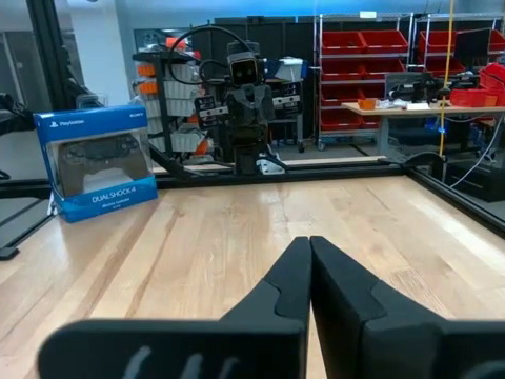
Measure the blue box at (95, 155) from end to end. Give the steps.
True size ~ 18.2 cm
Endpoints: (89, 109), (103, 213)
Apparent size = sqrt((103 - 89)**2 + (213 - 109)**2) = 105 px
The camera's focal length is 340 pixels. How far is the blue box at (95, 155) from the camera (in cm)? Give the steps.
Depth = focal length * true size / apparent size = 340 * 18.2 / 105 = 58.9 cm
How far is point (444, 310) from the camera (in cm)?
34.3
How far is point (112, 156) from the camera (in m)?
0.61
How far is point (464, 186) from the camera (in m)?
2.89
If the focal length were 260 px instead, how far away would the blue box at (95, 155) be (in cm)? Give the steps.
Depth = focal length * true size / apparent size = 260 * 18.2 / 105 = 45.1 cm
